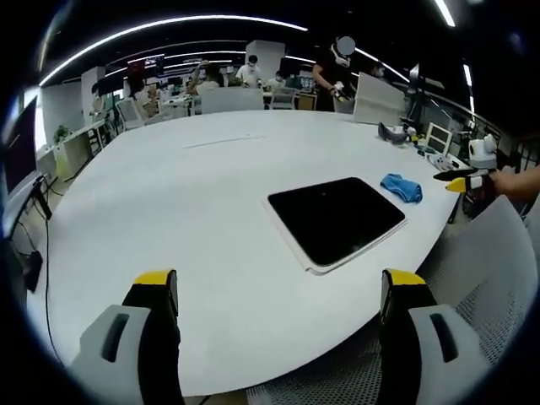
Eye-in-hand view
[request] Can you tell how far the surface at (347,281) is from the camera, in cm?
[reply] ~19.5 cm.
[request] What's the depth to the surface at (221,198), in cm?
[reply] ~31.8 cm.
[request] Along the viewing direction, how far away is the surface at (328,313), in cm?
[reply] ~16.2 cm.
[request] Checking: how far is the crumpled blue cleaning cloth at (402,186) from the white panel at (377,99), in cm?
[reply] ~108.6 cm.
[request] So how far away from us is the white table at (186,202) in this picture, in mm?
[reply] ~302 mm.
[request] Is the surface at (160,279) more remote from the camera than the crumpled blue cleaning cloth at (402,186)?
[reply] No.
